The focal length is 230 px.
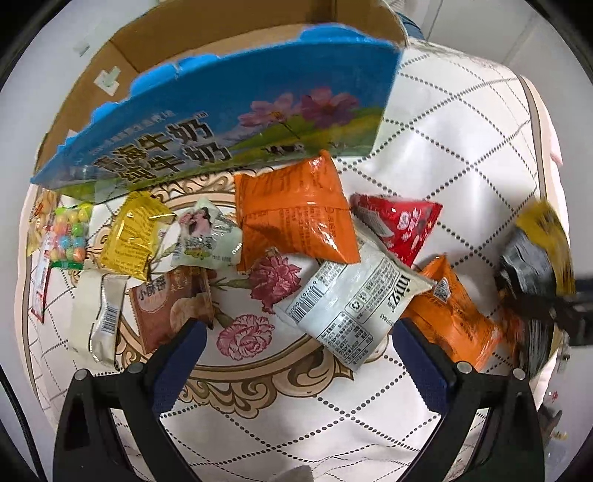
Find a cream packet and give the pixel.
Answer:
[99,315]

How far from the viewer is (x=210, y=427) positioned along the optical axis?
0.467 feet

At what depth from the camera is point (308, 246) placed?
16.3cm

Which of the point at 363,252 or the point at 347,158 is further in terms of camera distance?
the point at 347,158

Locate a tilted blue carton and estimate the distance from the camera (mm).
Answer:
[237, 111], 126 mm

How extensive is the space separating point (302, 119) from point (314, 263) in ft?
0.372

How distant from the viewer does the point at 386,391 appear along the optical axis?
6.07 inches

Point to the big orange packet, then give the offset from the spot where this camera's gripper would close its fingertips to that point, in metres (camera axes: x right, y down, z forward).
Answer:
(296,215), offset (-0.001, -0.061, 0.032)

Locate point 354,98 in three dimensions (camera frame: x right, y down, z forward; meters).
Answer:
(0.036, -0.097, 0.118)

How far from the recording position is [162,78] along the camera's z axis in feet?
0.272

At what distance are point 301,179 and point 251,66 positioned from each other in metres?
0.092

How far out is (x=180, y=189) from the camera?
21.6 centimetres

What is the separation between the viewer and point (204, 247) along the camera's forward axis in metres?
0.197

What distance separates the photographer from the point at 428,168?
0.169 metres

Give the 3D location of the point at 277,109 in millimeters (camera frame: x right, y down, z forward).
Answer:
(-13, -93, 129)

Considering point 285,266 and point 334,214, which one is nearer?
point 334,214

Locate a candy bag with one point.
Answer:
(70, 231)

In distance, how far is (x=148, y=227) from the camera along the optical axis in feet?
0.664

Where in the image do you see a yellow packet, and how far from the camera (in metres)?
(133,233), 0.195 metres

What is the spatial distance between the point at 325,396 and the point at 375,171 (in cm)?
19.5

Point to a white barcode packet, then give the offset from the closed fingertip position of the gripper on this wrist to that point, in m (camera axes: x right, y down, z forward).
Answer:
(352, 303), offset (0.041, 0.004, 0.035)

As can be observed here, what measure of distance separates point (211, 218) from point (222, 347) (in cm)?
11.7
